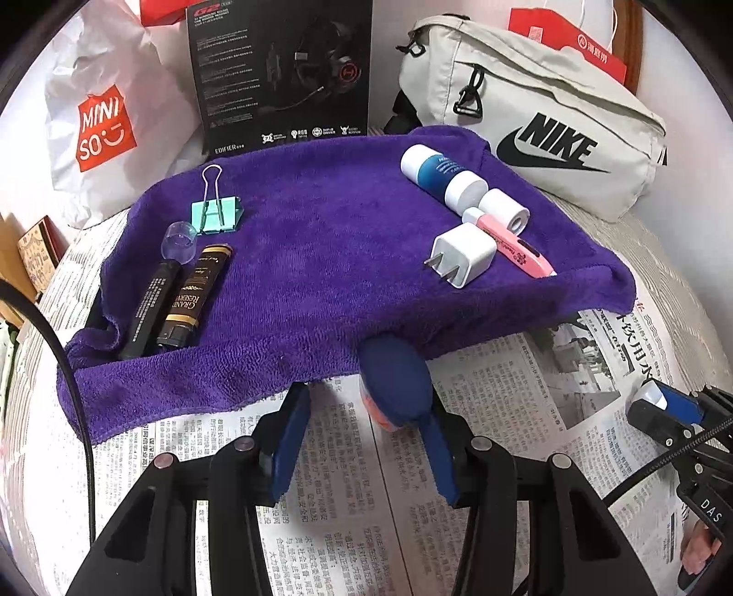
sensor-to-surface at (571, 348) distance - 0.140 m
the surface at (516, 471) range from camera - 0.065 m
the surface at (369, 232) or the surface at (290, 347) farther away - the surface at (369, 232)
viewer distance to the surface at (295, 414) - 0.095 m
